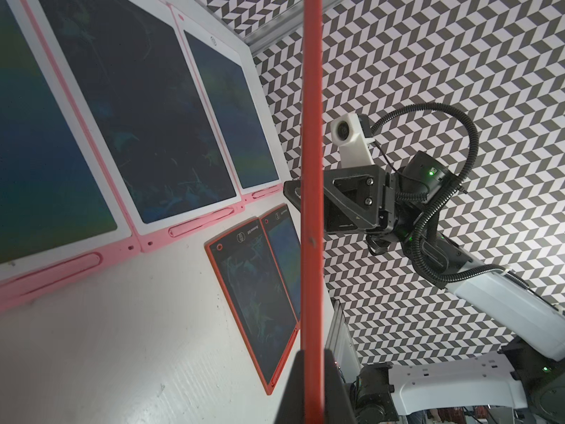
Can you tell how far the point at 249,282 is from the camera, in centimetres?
Roughly 32.3 centimetres from the viewpoint.
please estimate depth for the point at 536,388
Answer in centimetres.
30.4 centimetres.
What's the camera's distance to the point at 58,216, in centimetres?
It's about 16.7 centimetres away.
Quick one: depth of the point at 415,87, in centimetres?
The depth is 57.2 centimetres.
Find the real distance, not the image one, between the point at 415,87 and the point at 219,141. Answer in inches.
Close to 19.6 inches.
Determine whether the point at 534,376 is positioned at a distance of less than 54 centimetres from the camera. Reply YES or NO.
YES
